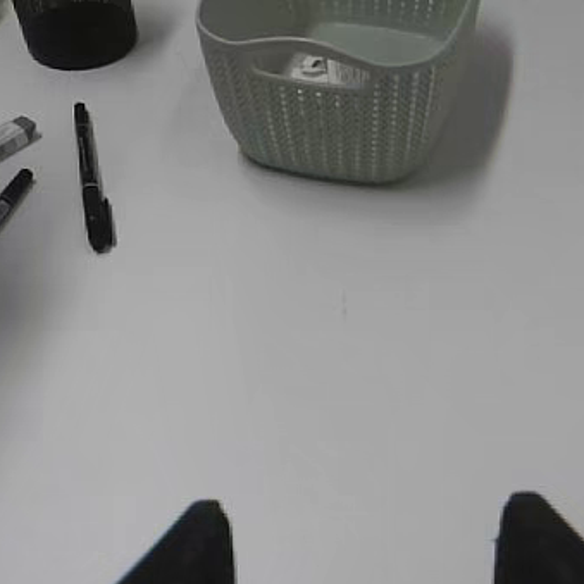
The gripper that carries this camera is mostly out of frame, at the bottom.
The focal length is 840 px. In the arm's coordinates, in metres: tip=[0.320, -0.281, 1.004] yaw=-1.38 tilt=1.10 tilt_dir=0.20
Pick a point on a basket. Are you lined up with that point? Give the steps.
Basket: at (341, 95)
Spot straight below the gripper: below the picture
Offset right in the picture ~ -0.009 m
Offset up in the picture ~ 0.352 m
Picture right, in the arm's axes = (cos(yaw), sin(yaw)) = (cos(-1.38), sin(-1.38)) = (0.190, -0.982)
Picture up, in the arm's axes = (-sin(yaw), cos(yaw)) = (0.982, 0.190)
Move = offset right * picture right + offset up * picture up = -0.009 * (0.190, -0.982) + 0.352 * (0.982, 0.190) = (0.344, 0.076) m
New position = tip + move = (0.320, -0.281) + (0.344, 0.076) = (0.664, -0.205) m
Distance to move = sqrt(0.344**2 + 0.076**2) = 0.352 m
Lined up (within 0.02 m)? 0.352 >= 0.02, so no
